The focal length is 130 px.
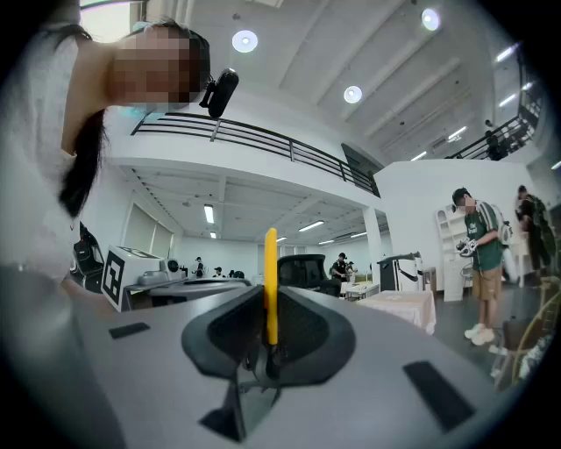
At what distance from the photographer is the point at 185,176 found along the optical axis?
2.009 meters

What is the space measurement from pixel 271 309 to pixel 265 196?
2799 mm

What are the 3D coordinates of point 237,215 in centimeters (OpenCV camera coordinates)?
(-106.6, -23.7, 362.9)

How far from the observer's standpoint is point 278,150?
2361 mm

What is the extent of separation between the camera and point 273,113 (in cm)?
270.2

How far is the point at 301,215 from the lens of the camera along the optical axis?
3741mm

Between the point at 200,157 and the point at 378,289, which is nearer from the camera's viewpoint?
the point at 200,157

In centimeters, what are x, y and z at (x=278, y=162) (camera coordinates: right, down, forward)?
(5.2, -99.7, 204.6)

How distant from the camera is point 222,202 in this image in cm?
274.2

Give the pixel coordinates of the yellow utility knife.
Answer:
(273,262)

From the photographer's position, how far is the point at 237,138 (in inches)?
81.63

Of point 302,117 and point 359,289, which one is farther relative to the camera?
point 302,117

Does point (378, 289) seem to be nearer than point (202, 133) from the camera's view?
No

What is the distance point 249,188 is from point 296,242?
3.450m

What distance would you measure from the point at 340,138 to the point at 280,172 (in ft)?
9.491

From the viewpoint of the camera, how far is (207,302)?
0.068 metres

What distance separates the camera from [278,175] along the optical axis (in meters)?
1.975

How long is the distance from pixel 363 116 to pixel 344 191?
2.867m
